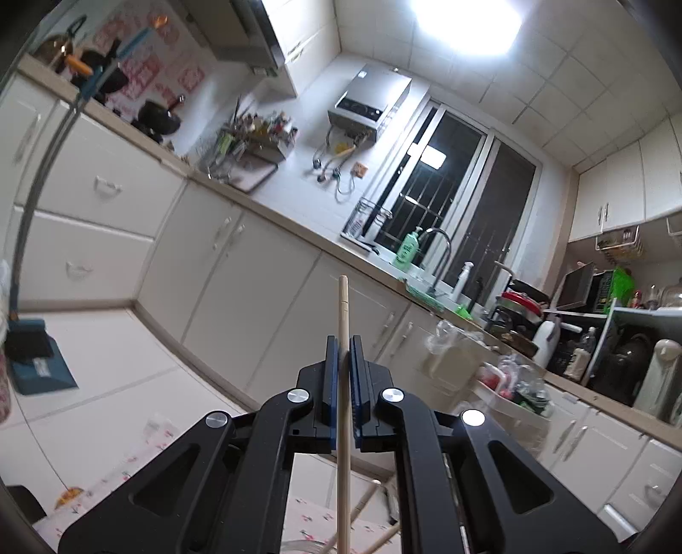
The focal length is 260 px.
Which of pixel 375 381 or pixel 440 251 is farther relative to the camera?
pixel 440 251

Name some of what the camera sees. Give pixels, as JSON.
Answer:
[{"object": "wooden chopstick", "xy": [342, 409]}, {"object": "dustpan", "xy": [33, 359]}]

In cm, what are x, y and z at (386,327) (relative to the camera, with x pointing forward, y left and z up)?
(92.2, -17.1, -18.1)

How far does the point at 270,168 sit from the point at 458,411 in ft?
5.39

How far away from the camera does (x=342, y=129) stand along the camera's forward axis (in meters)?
1.52

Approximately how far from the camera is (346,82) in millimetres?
1566

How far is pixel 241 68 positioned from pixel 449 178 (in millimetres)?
1707

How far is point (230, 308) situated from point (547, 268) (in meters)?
1.83

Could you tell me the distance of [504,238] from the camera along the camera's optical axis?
1546 mm

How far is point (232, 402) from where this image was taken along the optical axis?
3.186 feet

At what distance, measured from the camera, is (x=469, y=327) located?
2.909 feet

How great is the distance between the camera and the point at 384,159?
1.54m

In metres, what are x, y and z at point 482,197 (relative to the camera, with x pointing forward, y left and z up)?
(1.573, -0.998, 0.553)

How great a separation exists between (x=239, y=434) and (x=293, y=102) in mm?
2041

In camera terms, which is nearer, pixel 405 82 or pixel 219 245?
pixel 219 245

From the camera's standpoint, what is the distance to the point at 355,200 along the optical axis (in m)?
1.53

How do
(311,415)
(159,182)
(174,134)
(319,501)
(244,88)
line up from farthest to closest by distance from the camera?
1. (244,88)
2. (174,134)
3. (159,182)
4. (319,501)
5. (311,415)

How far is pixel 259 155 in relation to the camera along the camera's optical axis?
59.74 inches
